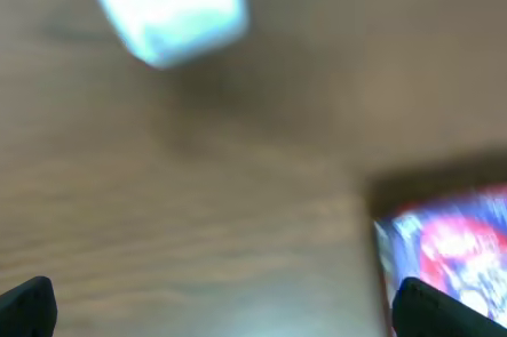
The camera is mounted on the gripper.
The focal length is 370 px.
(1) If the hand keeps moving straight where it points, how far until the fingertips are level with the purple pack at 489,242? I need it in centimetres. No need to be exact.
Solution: 9 centimetres
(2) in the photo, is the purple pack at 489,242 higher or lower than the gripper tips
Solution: Higher
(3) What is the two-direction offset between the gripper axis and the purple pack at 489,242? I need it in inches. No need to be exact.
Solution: Right: 6 inches and down: 2 inches
